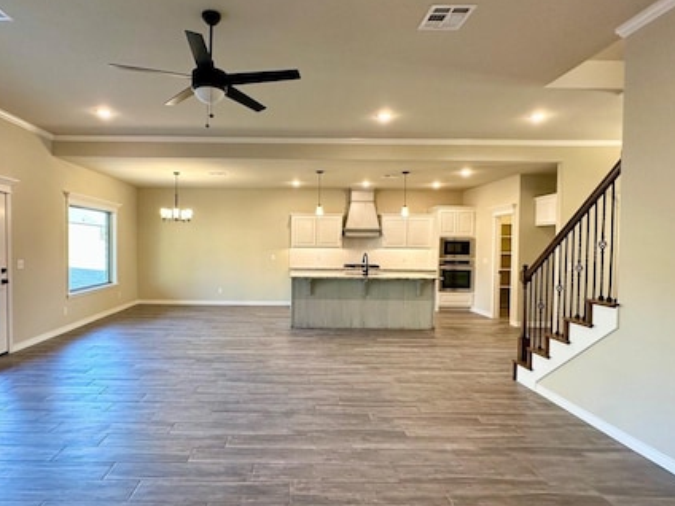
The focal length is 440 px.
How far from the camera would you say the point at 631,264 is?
3.41 m

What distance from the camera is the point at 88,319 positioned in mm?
7445

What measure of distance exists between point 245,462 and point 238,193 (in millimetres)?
7991

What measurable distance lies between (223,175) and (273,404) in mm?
5451

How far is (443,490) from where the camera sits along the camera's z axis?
2.64 metres

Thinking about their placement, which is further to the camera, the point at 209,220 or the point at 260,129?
the point at 209,220

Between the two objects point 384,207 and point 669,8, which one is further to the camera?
point 384,207

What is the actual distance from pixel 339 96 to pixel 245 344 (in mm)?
3580

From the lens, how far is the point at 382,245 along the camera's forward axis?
10.3 m

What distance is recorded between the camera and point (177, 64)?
376cm

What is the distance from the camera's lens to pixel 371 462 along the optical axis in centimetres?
293

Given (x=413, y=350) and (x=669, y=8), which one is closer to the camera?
(x=669, y=8)

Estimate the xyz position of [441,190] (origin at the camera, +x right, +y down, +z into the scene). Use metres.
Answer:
(2.35, -1.47, 10.63)

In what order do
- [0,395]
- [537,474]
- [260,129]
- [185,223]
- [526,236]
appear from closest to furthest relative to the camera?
[537,474] → [0,395] → [260,129] → [526,236] → [185,223]

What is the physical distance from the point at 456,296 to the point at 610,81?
20.9 ft

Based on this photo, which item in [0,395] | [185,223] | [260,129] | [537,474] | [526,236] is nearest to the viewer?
[537,474]

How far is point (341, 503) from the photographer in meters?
2.43

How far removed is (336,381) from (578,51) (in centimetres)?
367

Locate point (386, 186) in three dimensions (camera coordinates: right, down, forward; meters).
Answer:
(1.02, -1.48, 10.03)

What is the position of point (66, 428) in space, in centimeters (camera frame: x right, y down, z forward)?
(-209, 135, 313)

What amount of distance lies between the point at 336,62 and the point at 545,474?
136 inches

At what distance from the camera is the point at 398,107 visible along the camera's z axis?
5.18 m

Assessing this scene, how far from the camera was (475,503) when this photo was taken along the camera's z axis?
2.53 metres
